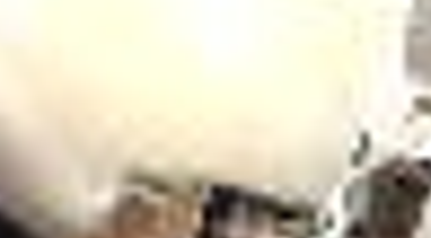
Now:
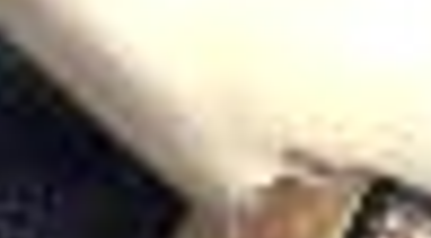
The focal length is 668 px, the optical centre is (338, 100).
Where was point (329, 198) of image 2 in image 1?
[173, 214]
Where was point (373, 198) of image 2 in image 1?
[216, 208]
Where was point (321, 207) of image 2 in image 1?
[165, 224]
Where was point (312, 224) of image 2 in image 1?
out of view
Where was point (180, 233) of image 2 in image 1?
out of view
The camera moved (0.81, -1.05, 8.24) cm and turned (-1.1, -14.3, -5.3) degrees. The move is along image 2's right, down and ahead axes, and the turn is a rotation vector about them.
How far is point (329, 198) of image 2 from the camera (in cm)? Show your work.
In image 1: (173, 214)
Lens distortion: small
Without the rotation = (173, 214) rotated by (1.1, 14.3, 5.3) degrees = (334, 190)
Shift in y = 190 − 198 = -8 px, too small to triangulate
Depth by eye ≈ 262.3 cm
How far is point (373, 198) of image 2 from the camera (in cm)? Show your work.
In image 1: (216, 208)
Lens distortion: small
Without the rotation = (216, 208) rotated by (1.1, 14.3, 5.3) degrees = (375, 189)
Shift in y = 189 − 198 = -9 px, too small to triangulate
Depth by eye ≈ 256.8 cm
